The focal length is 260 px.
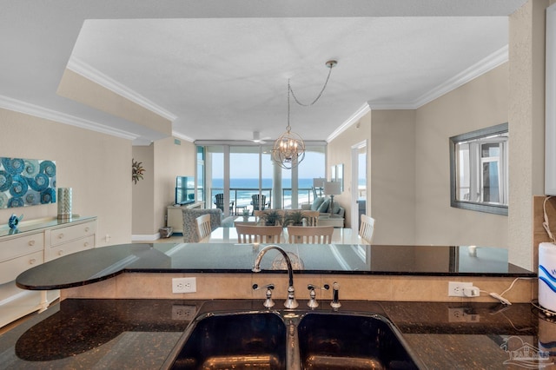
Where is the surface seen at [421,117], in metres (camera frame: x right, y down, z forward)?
(2.11, -0.99, 3.79)

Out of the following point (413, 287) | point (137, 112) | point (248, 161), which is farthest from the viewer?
point (248, 161)

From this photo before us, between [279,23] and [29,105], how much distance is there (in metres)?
2.90

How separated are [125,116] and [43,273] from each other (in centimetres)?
294

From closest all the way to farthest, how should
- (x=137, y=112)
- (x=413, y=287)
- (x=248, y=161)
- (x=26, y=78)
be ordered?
(x=413, y=287) < (x=26, y=78) < (x=137, y=112) < (x=248, y=161)

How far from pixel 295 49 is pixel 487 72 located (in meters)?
1.95

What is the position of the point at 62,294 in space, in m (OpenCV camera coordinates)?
(-0.94, 0.47, 1.12)

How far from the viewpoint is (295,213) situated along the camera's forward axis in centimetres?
342

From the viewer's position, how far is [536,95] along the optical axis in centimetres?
114

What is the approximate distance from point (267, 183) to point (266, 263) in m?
7.40

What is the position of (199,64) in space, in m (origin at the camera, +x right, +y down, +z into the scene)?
(-0.82, -1.26, 2.70)

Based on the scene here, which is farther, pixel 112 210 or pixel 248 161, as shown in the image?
pixel 248 161

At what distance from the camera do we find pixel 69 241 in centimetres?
304

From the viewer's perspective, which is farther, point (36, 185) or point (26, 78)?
point (36, 185)

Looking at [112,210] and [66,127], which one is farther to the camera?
[112,210]

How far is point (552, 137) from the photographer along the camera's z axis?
1091 mm

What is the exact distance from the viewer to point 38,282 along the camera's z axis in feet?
3.31

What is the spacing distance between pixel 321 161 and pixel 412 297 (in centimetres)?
757

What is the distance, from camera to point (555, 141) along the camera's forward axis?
3.54 feet

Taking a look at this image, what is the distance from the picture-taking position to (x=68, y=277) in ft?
3.47

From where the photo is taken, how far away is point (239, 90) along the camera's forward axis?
3537 mm

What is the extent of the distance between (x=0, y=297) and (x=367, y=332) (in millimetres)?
3359

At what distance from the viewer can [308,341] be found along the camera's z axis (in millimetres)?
1010
